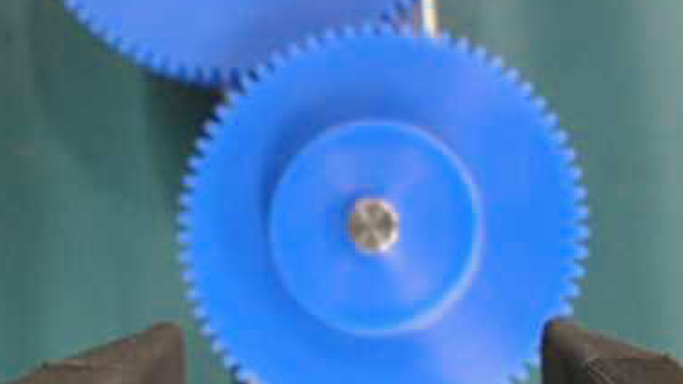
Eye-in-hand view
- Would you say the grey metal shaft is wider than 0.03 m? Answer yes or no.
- no
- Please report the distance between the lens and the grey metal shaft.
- 0.279 m
